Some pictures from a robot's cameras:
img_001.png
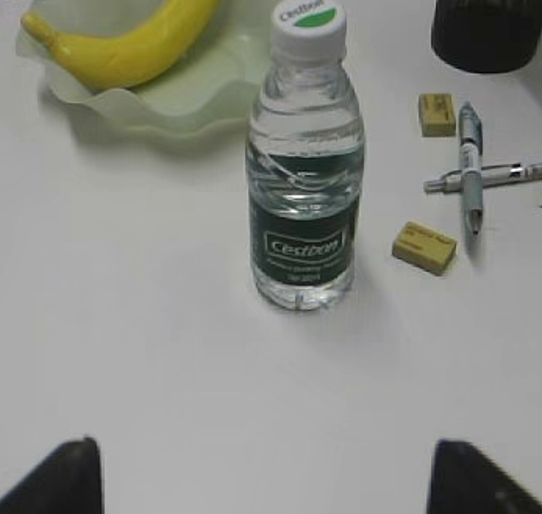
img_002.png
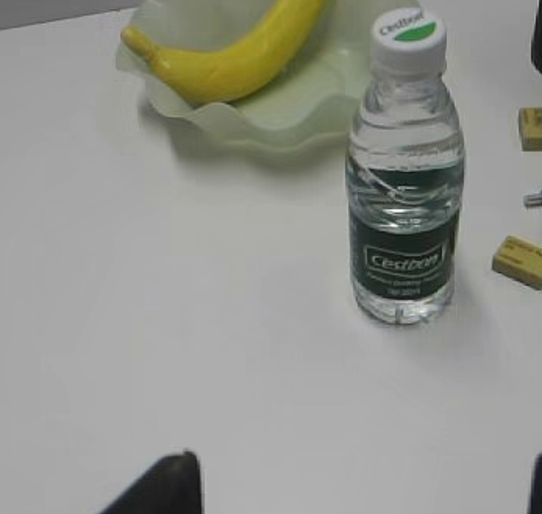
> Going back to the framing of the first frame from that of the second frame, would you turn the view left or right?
Right
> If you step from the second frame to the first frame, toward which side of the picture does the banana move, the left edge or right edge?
Left edge
